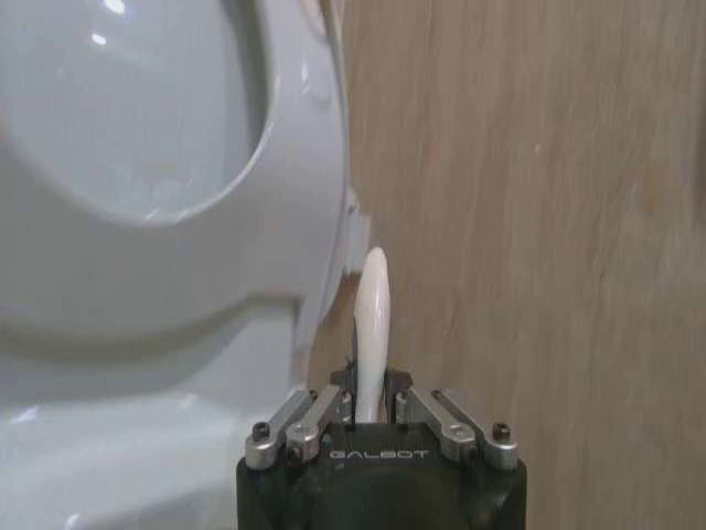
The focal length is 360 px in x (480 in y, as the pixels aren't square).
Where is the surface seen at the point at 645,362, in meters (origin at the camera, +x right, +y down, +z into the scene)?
(0.339, 0.082, 0.412)

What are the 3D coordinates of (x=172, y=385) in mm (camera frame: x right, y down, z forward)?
(-144, 69, 284)

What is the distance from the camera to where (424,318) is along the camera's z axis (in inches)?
24.46

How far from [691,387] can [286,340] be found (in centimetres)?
43.5

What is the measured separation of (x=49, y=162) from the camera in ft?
0.67

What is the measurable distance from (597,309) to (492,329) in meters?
0.14

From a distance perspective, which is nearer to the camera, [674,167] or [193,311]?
[193,311]

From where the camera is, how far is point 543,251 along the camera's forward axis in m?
0.50

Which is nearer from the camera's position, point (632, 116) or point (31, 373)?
point (31, 373)

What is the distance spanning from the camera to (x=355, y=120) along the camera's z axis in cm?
78.5

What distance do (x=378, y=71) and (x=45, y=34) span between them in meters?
0.59

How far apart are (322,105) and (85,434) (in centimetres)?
27.6

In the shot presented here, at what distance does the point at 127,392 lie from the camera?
26.4 cm

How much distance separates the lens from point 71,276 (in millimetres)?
216

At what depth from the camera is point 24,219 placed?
19.9 centimetres

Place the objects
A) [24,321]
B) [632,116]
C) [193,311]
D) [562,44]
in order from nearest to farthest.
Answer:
1. [24,321]
2. [193,311]
3. [632,116]
4. [562,44]

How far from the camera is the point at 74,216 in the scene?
0.21m

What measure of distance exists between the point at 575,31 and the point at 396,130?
1.017 feet

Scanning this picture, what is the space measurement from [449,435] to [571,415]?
419 millimetres

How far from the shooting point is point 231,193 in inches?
11.16

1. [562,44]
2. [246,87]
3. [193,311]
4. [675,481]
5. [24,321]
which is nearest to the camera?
[24,321]

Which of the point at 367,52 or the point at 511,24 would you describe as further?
the point at 367,52

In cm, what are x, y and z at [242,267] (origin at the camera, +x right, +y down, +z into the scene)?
(-9.4, -0.1, 30.0)
